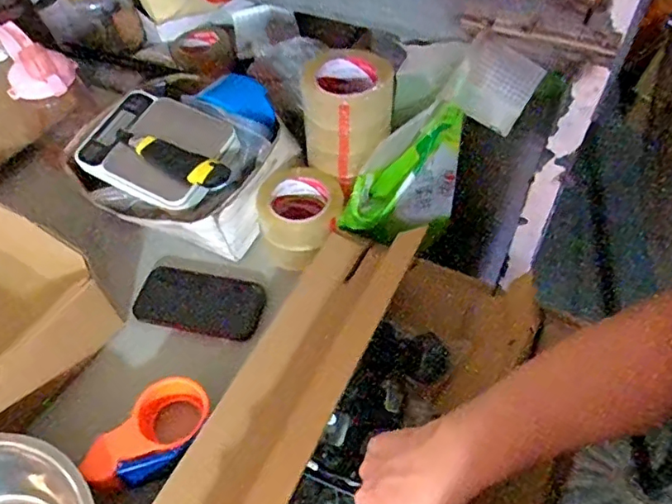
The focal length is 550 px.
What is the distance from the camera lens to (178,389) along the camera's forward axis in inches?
23.40

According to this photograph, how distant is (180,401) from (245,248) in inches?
9.21

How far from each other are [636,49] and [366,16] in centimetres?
29.1

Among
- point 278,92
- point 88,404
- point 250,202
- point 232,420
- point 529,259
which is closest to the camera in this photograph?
point 232,420

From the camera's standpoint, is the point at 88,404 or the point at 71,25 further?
the point at 71,25

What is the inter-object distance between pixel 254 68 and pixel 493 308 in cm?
64.5

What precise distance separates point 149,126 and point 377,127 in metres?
0.32

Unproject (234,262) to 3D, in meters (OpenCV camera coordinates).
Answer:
(-0.145, 0.015, 0.772)

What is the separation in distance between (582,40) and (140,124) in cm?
55.3

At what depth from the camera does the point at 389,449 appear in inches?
16.98

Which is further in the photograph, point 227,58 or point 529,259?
point 227,58

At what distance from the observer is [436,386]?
21.38 inches

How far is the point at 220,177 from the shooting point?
2.312 feet

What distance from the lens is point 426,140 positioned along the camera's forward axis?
2.202ft

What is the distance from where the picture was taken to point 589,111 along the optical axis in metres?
0.59

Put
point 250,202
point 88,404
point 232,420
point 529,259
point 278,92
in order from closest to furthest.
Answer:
point 232,420, point 88,404, point 250,202, point 529,259, point 278,92

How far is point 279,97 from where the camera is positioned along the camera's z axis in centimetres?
100.9

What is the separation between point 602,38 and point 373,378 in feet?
1.30

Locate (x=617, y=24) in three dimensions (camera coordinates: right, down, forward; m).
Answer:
(0.266, -0.216, 0.530)

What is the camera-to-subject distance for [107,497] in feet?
1.72

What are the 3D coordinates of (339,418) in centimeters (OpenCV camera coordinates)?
(0.3, 15.9, 52.4)

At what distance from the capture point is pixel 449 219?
84.6 centimetres

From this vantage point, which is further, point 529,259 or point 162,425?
point 529,259
